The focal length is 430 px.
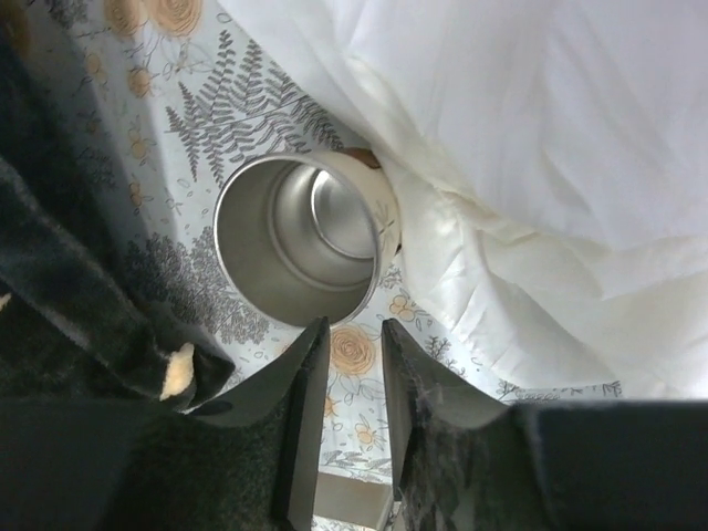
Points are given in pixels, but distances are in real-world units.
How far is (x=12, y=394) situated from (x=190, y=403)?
0.384ft

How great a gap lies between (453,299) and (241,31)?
0.629 feet

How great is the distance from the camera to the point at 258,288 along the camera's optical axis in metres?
0.208

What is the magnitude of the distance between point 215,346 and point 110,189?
140 millimetres

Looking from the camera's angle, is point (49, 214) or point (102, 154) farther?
point (102, 154)

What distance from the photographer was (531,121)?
13.4 centimetres

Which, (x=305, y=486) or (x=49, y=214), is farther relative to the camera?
(x=49, y=214)

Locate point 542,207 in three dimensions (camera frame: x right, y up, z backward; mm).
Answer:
(60, 20, -140)

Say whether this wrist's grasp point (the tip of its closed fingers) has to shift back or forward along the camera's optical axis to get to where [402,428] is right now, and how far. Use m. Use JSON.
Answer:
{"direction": "back", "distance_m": 0.056}

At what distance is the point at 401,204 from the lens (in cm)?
22.5

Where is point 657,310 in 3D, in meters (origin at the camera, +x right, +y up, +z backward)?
(0.119, -0.016, -0.169)

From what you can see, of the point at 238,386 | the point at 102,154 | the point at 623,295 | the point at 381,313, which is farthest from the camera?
the point at 102,154

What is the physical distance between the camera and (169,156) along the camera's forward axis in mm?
288

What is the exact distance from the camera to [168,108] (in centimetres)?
27.6

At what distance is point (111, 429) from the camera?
0.109ft

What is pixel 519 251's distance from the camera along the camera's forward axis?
0.183 m

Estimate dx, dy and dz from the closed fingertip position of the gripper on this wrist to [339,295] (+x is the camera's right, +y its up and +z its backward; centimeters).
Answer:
(-0.9, 0.6, -6.9)

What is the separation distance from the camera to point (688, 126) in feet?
0.386

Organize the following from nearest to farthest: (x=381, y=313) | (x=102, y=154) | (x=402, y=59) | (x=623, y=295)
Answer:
(x=402, y=59)
(x=623, y=295)
(x=381, y=313)
(x=102, y=154)

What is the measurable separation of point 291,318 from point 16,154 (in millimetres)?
172

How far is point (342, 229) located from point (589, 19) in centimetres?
15.6

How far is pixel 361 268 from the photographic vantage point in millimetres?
244

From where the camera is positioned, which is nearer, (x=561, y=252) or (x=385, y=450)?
(x=561, y=252)

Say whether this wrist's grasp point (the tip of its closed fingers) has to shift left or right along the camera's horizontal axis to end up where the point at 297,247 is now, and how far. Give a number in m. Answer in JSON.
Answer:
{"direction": "left", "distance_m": 0.033}

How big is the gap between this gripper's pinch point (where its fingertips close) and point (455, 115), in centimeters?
8.2

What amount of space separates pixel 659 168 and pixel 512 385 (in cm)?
16.7

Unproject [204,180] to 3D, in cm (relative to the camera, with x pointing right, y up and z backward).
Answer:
(-10.2, 5.9, -28.5)
